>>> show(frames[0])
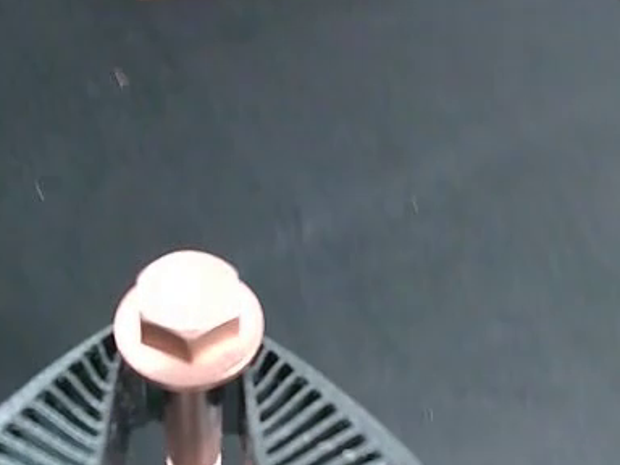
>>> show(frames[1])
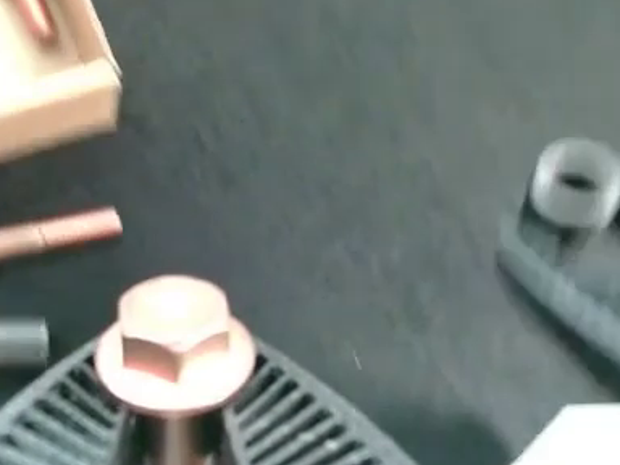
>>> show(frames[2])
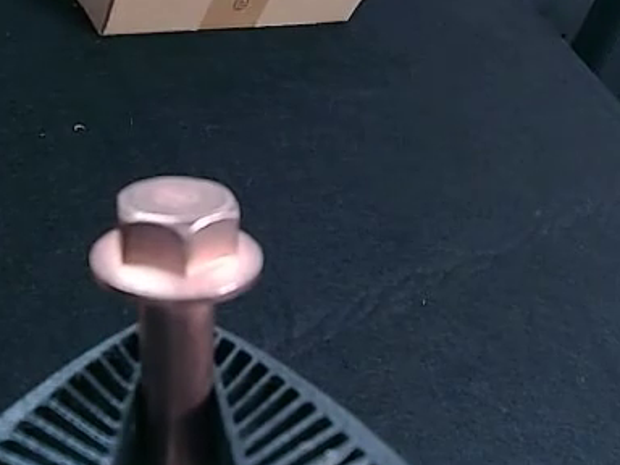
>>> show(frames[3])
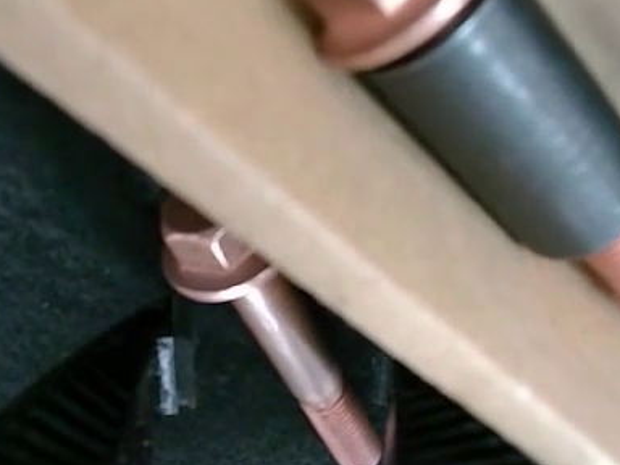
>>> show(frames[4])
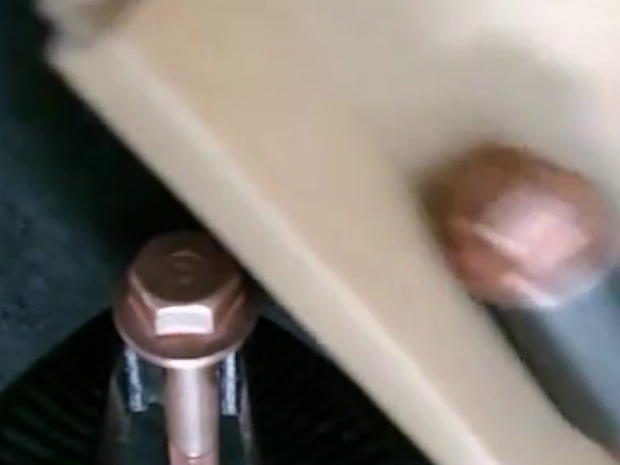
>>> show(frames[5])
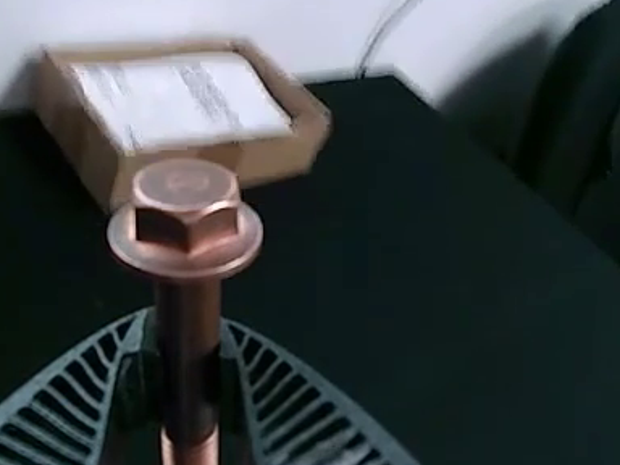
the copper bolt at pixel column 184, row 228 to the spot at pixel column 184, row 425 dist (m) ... 0.041
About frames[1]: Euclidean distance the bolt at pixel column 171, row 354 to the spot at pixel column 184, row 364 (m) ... 0.003
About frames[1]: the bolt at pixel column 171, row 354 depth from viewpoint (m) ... 0.099
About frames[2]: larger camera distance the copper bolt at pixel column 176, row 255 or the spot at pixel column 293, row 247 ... spot at pixel column 293, row 247
